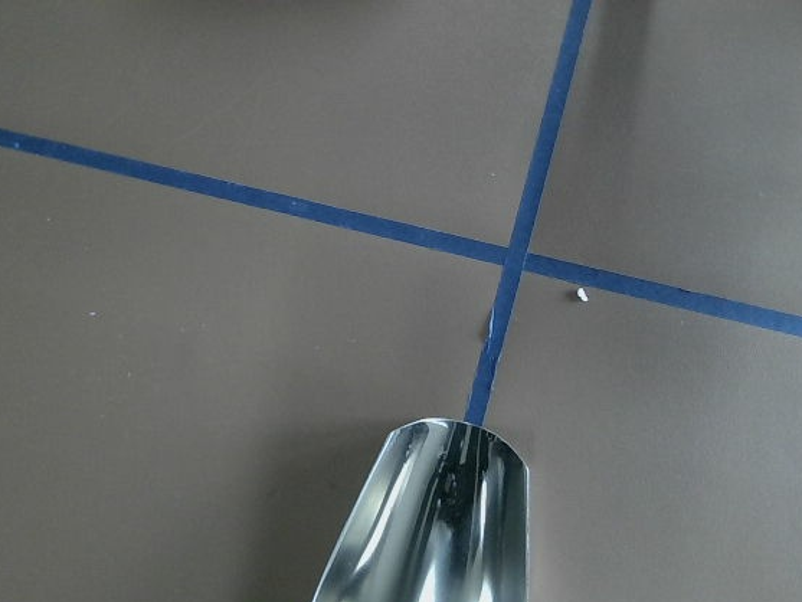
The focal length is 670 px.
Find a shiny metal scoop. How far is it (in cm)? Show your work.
Position in the image: (419, 601)
Edge pixels: (331, 554), (525, 556)
Apparent size = √((525 − 331)² + (556 − 554)²) = 194 px
Actual size ≈ 9.2 cm
Distance from the camera = focal length × actual size ÷ apparent size = 670 × 9.2 ÷ 194 = 31.8 cm
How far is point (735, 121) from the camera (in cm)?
35.0
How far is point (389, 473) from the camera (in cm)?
32.2
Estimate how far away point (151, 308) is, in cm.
36.0
